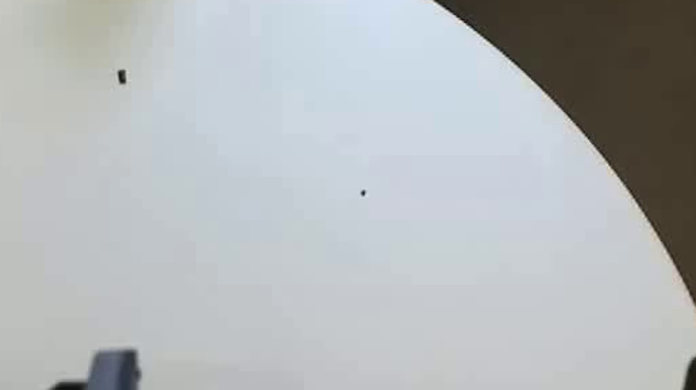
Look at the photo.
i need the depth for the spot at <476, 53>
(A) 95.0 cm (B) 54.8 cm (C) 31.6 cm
B
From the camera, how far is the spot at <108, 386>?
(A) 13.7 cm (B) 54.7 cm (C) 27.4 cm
A
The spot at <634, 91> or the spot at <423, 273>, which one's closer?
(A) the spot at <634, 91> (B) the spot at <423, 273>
B
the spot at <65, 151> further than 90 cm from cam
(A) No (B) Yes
A
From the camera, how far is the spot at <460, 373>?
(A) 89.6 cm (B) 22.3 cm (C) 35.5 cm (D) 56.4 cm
D
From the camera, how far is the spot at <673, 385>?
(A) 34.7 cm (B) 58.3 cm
B
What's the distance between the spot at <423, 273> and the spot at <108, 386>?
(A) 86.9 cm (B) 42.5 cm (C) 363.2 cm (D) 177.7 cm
B
